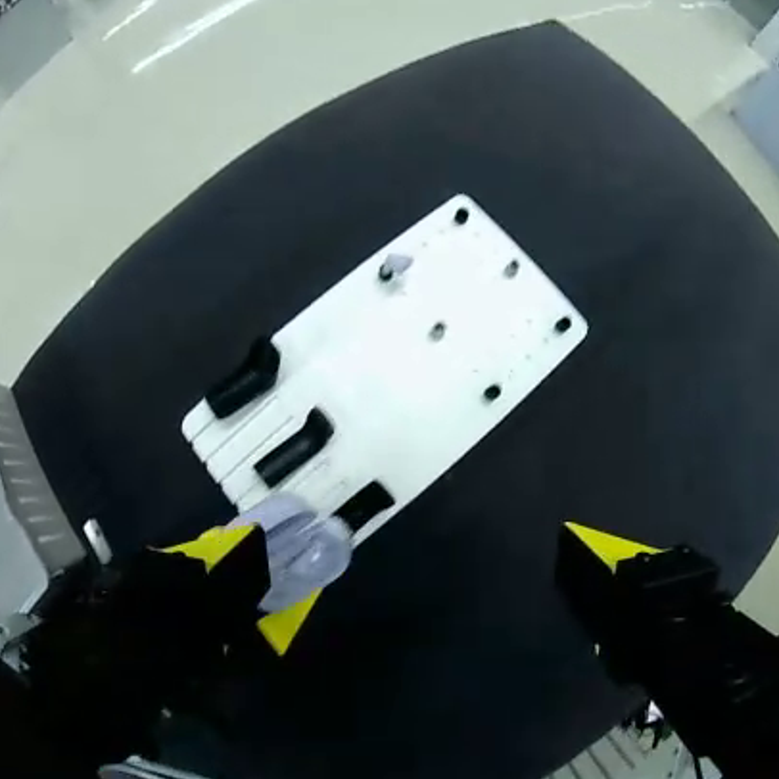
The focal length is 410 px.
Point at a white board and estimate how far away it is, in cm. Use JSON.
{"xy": [365, 359], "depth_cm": 29.3}
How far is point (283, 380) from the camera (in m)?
0.285
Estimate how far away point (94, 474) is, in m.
0.266
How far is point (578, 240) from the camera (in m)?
0.330
